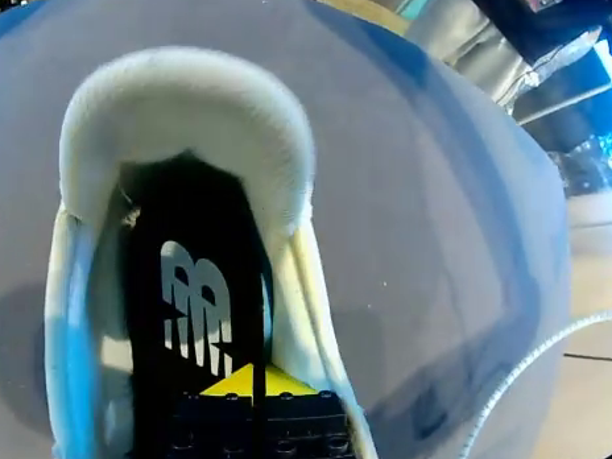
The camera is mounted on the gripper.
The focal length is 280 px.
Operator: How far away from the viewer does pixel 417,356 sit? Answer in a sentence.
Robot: Its depth is about 189 mm.
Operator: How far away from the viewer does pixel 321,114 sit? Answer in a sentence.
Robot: Its depth is about 190 mm.
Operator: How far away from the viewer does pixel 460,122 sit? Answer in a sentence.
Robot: Its depth is about 268 mm.
